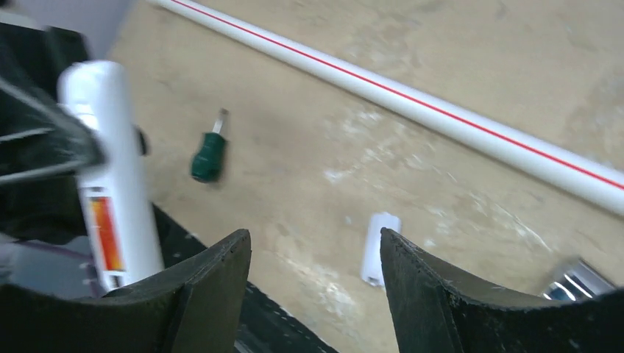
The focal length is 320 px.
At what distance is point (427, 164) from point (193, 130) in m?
0.311

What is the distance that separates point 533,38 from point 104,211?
33.5 centimetres

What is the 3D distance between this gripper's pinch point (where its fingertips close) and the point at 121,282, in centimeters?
12.1

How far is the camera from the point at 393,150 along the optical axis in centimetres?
29.5

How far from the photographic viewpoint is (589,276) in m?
0.194

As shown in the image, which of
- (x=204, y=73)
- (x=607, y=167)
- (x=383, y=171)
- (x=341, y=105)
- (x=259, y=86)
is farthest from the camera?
(x=204, y=73)

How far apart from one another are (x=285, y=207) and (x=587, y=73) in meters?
0.280

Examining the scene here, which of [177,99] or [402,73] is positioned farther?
[177,99]

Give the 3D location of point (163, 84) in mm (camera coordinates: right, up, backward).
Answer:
(-237, 149, -488)

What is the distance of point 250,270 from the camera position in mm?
344

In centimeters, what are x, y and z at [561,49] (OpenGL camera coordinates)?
(19.1, 10.3, -24.7)

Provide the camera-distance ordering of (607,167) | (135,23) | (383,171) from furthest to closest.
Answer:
1. (135,23)
2. (383,171)
3. (607,167)

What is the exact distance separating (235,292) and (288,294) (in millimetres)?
208

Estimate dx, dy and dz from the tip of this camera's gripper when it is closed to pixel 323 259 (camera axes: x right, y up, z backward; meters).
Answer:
(0.007, -0.050, -0.159)

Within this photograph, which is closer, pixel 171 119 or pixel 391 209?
pixel 391 209

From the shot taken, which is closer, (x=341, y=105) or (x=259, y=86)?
(x=341, y=105)

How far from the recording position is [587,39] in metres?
0.241

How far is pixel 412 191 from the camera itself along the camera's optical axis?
28.0 cm

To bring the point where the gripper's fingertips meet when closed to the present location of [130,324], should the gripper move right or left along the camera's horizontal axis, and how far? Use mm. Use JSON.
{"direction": "left", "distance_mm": 30}

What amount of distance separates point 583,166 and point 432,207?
10.4 centimetres

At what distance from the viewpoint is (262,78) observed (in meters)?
0.392

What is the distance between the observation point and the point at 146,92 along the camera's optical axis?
19.91 inches

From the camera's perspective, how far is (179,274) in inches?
3.43

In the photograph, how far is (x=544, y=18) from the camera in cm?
25.8

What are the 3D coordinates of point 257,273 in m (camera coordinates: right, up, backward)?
(-0.065, -0.099, -0.339)

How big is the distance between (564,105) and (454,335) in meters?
0.249

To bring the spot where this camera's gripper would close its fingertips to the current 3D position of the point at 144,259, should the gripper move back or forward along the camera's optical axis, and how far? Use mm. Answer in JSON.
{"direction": "forward", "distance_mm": 35}
